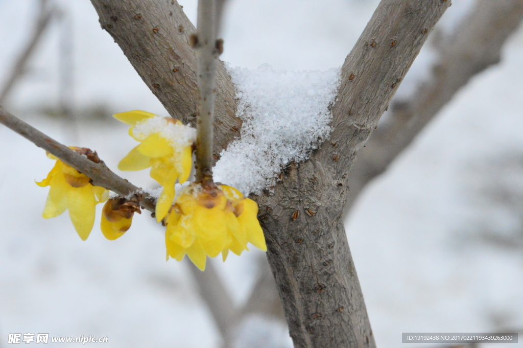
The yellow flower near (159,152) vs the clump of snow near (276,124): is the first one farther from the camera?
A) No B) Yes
A

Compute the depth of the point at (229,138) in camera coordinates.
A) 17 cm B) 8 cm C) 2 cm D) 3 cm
A

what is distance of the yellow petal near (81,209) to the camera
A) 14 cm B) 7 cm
A

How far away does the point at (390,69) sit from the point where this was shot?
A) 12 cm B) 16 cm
B

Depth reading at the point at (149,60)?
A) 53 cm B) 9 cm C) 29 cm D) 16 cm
D

